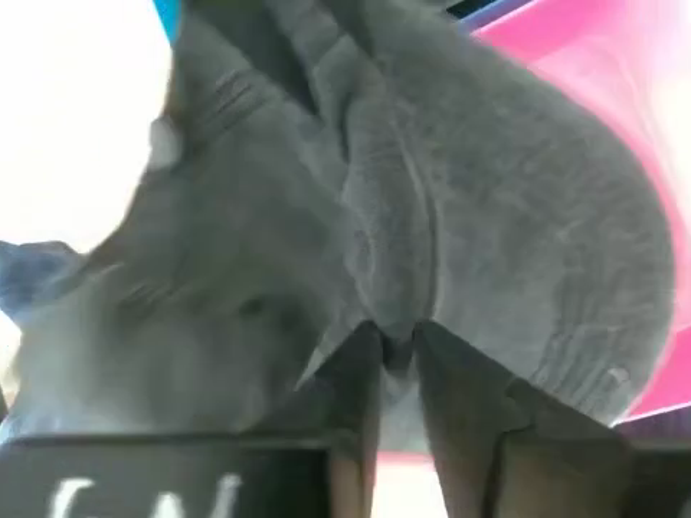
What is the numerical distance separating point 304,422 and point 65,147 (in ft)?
1.235

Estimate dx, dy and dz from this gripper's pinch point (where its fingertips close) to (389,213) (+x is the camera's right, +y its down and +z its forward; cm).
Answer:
(-0.2, -3.2, 1.0)

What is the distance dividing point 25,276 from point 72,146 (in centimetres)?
10.4

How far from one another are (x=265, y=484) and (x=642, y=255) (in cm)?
13.3

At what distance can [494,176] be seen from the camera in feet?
0.405

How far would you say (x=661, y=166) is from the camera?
0.245 m

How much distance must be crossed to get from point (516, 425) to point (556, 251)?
0.265ft

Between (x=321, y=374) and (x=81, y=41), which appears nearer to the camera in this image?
(x=321, y=374)

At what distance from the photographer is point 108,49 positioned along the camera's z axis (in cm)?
33.7

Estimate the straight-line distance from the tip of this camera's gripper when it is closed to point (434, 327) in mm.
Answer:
12

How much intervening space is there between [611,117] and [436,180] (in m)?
0.185

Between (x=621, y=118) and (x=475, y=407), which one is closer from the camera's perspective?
(x=475, y=407)

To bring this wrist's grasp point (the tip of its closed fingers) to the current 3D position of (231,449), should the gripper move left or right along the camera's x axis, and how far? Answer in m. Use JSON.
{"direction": "left", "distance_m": 0.022}

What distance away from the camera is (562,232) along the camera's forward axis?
12.7 centimetres

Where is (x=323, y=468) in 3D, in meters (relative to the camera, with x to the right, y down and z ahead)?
(-0.002, 0.016, 0.035)

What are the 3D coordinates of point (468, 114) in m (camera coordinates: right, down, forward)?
(0.032, -0.038, 0.122)

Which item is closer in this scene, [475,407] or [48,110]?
[475,407]

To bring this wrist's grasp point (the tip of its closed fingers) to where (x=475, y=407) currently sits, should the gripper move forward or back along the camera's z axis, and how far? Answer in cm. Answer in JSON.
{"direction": "back", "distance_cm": 4.2}

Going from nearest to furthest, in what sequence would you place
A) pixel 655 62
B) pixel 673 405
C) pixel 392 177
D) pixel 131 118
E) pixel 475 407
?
1. pixel 475 407
2. pixel 392 177
3. pixel 673 405
4. pixel 655 62
5. pixel 131 118

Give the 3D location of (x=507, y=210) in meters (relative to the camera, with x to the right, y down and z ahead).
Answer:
(0.044, -0.013, 0.125)

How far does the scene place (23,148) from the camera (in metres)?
0.369

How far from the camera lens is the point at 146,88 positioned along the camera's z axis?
33.2 centimetres

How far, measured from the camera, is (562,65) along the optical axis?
0.826ft

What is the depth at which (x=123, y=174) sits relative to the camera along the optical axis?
1.134 ft

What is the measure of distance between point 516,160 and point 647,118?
0.174 meters

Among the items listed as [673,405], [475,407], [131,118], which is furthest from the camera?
[131,118]

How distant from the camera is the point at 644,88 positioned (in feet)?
0.797
